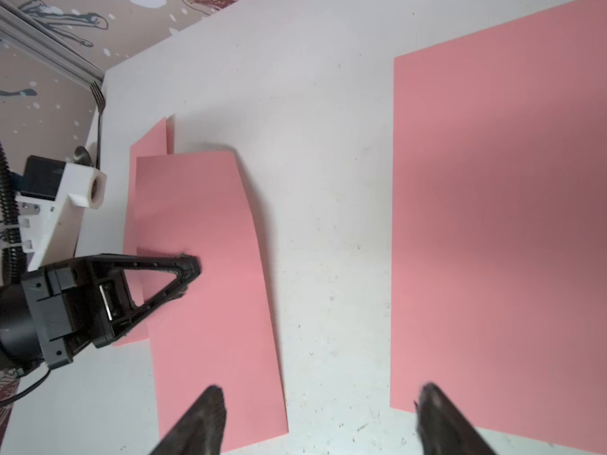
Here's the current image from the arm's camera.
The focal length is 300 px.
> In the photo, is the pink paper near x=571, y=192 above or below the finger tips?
In the photo, the pink paper near x=571, y=192 is above the finger tips.
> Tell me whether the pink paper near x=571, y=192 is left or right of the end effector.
Right, no doubt.
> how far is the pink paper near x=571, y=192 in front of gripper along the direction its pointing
Estimated 13.6 cm.
